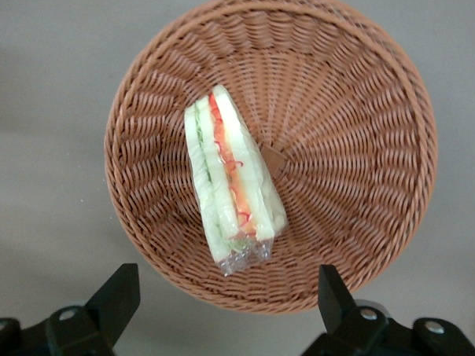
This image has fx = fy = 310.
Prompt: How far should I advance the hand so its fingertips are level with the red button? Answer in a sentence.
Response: I don't see the red button anywhere in the frame.

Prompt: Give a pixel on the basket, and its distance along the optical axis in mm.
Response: [354, 119], 297 mm

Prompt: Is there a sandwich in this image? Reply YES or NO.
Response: YES.

